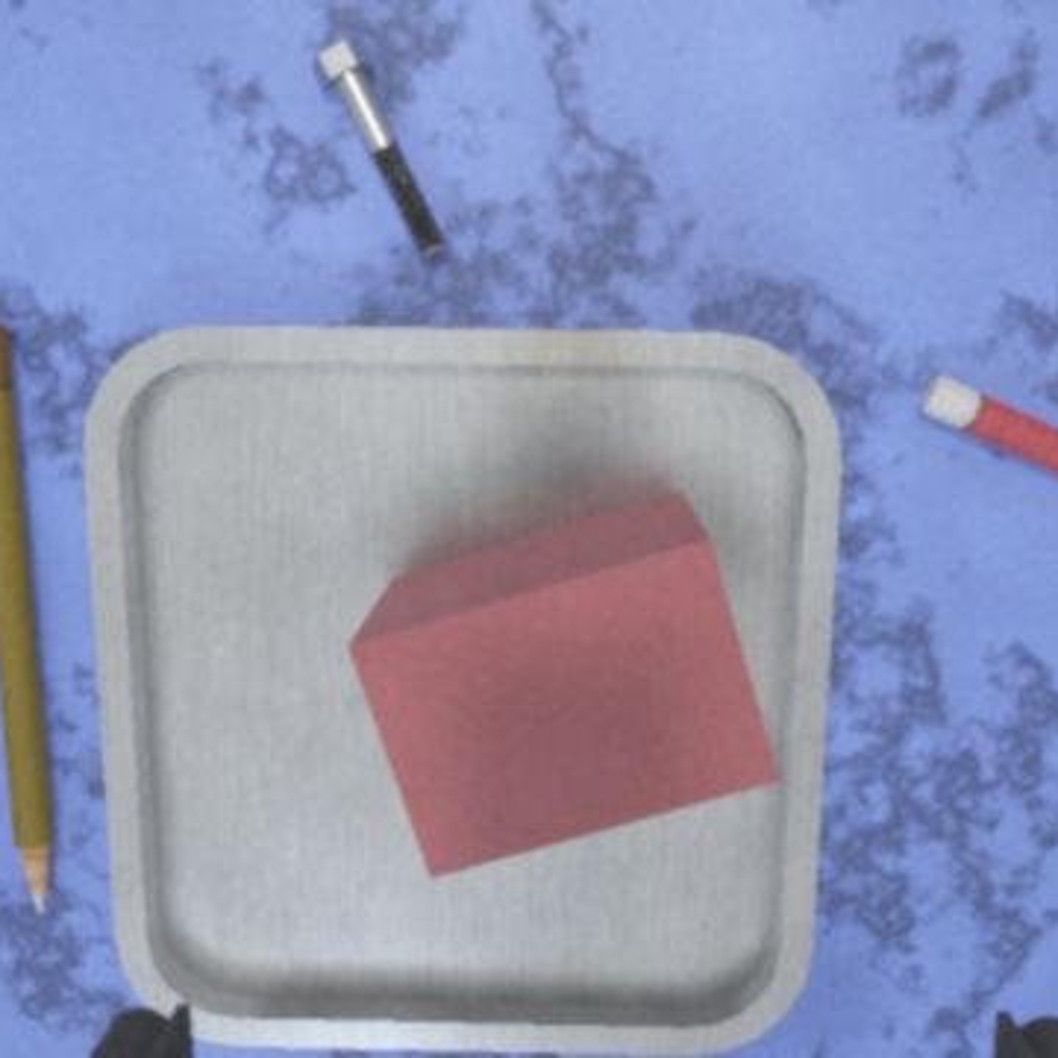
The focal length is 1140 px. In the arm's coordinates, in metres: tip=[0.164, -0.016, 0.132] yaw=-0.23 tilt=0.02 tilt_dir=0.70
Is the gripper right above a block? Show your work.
Block: pixel (562, 686)
Where the gripper would land: (581, 759)
Offset right in the picture ~ -0.003 m
Offset up in the picture ~ 0.013 m
Picture right, in the arm's axes = (cos(yaw), sin(yaw)) = (cos(-0.23), sin(-0.23)) = (0.974, -0.228)
Picture up, in the arm's axes = (-sin(yaw), cos(yaw)) = (0.228, 0.974)
Move = offset right * picture right + offset up * picture up = -0.003 * (0.974, -0.228) + 0.013 * (0.228, 0.974) = (0.000, 0.013) m
Target = tip + move = (0.164, -0.016) + (0.000, 0.013) = (0.164, -0.003) m
Length of the move = sqrt(0.000**2 + 0.013**2) = 0.013 m
Lined up (within 0.02 m)? 0.013 < 0.02, so yes
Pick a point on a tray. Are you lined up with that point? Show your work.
Tray: pixel (277, 739)
Where the gripper would land: (581, 759)
Offset right in the picture ~ -0.063 m
Offset up in the picture ~ -0.015 m
Picture right, in the arm's axes = (cos(yaw), sin(yaw)) = (cos(-0.23), sin(-0.23)) = (0.974, -0.228)
Picture up, in the arm's axes = (-sin(yaw), cos(yaw)) = (0.228, 0.974)
Move = offset right * picture right + offset up * picture up = -0.063 * (0.974, -0.228) + (-0.015) * (0.228, 0.974) = (-0.065, 0.000) m
Target = tip + move = (0.164, -0.016) + (-0.065, 0.000) = (0.099, -0.016) m
Length of the move = sqrt((-0.065)**2 + 0.000**2) = 0.065 m
Lined up (within 0.02 m)? 0.065 >= 0.02, so no
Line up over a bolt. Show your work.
Bolt: pixel (377, 136)
Where the gripper would land: (581, 759)
Offset right in the picture ~ -0.037 m
Offset up in the picture ~ 0.103 m
Picture right, in the arm's axes = (cos(yaw), sin(yaw)) = (cos(-0.23), sin(-0.23)) = (0.974, -0.228)
Picture up, in the arm's axes = (-sin(yaw), cos(yaw)) = (0.228, 0.974)
Move = offset right * picture right + offset up * picture up = -0.037 * (0.974, -0.228) + 0.103 * (0.228, 0.974) = (-0.013, 0.109) m
Target = tip + move = (0.164, -0.016) + (-0.013, 0.109) = (0.151, 0.093) m
Length of the move = sqrt((-0.013)**2 + 0.109**2) = 0.110 m
Lined up before moving (within 0.02 m)? 0.110 >= 0.02, so no
